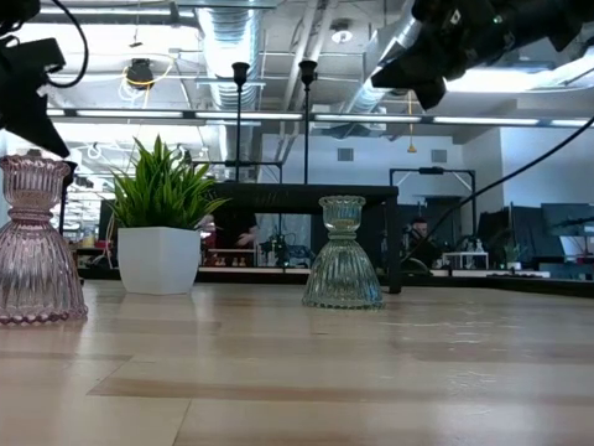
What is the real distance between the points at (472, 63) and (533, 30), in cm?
6.6
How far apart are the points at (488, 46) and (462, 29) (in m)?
0.05
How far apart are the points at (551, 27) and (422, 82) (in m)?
0.14
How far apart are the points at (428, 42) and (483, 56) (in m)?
0.07
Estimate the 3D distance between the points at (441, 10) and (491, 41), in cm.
6.7
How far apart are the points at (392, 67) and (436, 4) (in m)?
0.09
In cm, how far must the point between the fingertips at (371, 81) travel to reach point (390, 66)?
2.5
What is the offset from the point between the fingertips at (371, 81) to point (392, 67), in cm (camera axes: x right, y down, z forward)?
2.0, -1.1, -1.4
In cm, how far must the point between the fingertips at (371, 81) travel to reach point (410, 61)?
4.5
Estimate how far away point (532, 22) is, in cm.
43.3
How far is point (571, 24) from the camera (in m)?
0.43
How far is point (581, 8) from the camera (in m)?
0.44
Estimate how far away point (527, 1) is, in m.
0.43
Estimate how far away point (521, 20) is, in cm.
43.2
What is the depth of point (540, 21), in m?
0.43
